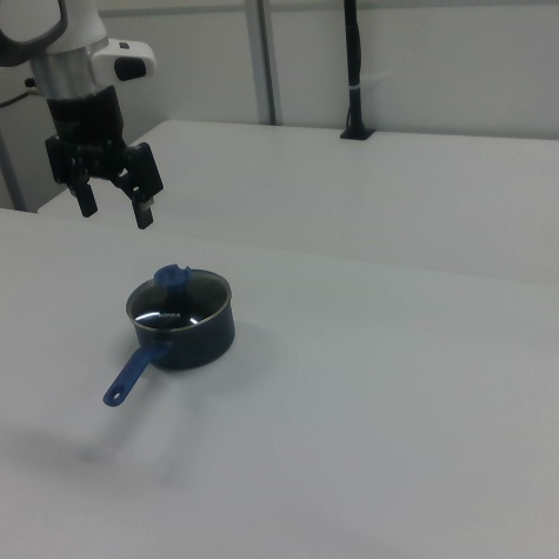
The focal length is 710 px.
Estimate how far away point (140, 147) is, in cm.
79.2
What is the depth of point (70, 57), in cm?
72.6
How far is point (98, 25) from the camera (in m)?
0.742
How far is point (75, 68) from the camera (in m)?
0.734
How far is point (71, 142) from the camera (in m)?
0.787
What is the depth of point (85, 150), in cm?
82.2
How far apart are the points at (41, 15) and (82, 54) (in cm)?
7.4
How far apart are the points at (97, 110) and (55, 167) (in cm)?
13.0
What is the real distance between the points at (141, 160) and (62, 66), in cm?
12.8
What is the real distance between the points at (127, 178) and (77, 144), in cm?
6.9
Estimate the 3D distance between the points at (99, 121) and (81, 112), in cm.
2.1
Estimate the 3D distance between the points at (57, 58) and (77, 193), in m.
0.192
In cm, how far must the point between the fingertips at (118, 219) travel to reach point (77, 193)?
5.9
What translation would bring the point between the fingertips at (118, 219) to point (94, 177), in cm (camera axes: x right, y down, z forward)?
-2.0, -4.6, -3.8
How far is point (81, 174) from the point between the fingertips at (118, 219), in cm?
7.0
